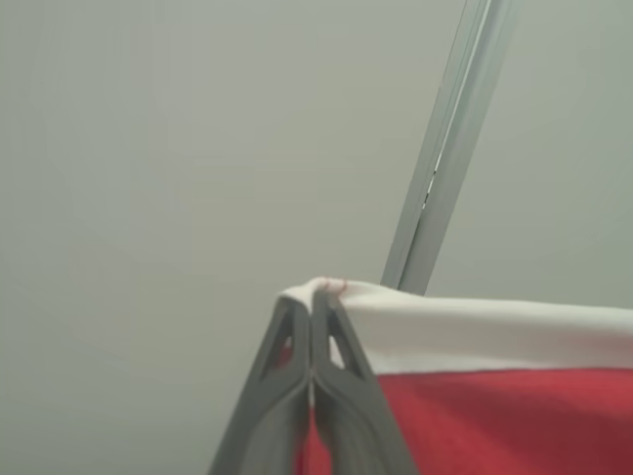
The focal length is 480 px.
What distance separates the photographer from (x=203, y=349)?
1.959ft

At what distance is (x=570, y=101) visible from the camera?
0.674 meters

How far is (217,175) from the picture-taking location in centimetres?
55.4

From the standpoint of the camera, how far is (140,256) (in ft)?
1.797

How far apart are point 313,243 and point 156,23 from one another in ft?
0.971

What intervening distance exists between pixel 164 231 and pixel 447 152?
0.374 metres

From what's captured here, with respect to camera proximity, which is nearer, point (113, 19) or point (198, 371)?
point (113, 19)

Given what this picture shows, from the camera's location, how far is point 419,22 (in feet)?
1.917

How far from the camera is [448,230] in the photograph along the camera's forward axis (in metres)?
0.669

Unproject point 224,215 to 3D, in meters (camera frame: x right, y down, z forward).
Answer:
(-0.109, -0.025, 0.567)

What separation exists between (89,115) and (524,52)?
529 millimetres

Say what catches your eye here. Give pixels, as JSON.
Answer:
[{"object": "garment", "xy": [570, 448]}]

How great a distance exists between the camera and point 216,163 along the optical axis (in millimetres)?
551

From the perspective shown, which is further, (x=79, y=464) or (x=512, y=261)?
(x=512, y=261)

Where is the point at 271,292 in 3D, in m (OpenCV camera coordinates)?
(-0.058, 0.071, 0.607)

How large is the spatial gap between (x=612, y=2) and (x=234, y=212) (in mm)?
576

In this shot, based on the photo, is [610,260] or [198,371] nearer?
[198,371]

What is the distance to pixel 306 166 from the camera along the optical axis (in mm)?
585
